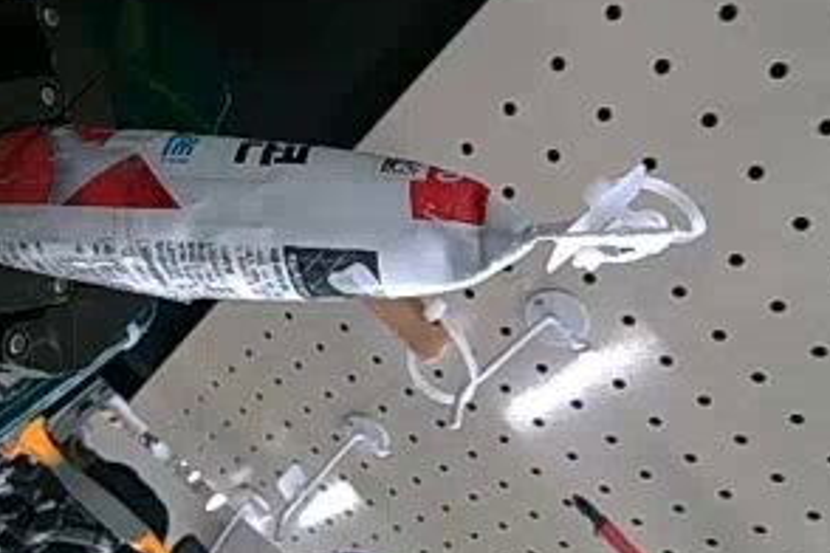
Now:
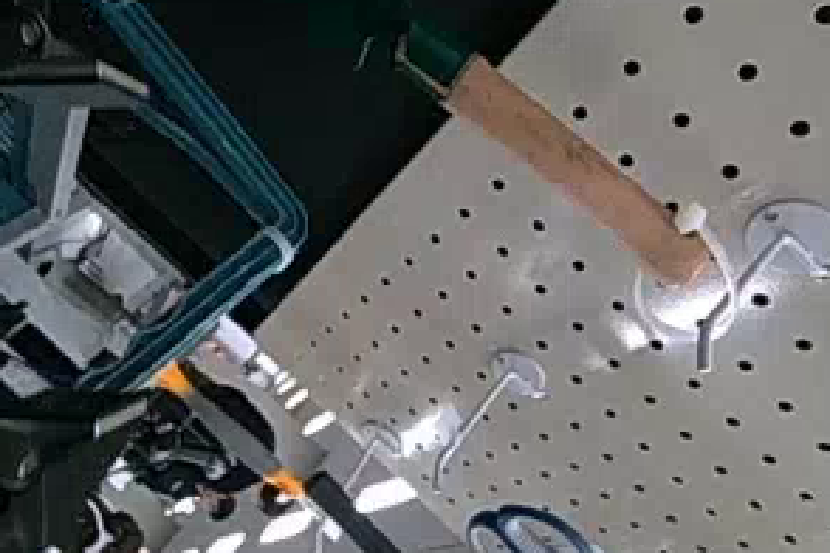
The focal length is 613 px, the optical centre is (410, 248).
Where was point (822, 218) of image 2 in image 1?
[573, 304]
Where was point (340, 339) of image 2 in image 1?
[211, 407]
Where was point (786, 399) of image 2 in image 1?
[572, 449]
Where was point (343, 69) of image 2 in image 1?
hidden
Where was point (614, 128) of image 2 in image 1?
hidden
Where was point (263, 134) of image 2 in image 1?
hidden
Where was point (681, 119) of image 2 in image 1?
hidden
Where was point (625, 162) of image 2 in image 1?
hidden
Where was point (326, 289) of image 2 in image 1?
[196, 359]
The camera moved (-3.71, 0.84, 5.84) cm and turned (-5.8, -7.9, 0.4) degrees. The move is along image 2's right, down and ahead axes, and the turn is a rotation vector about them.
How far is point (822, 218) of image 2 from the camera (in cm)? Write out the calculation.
Same point in image 1: (573, 304)
Lens distortion: small
Corrected for the turn = (573, 304) rotated by (5.8, 7.9, -0.4) degrees = (667, 241)
Parallax in x = 667 - 822 = -155 px
Pixels from centre = 667 - 410 = 257 px
Depth = (focal length * move right - pixels from centre * move ahead) / parallax = (613 * (-3.71) - 257 * 5.84) / (-155) = (-2274.23 - 1500.88) / (-155) = -3775.11 / (-155) = 24.4 cm
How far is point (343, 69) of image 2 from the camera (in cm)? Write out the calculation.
Same point in image 1: hidden, so can't triangulate
Depth: about 33.6 cm
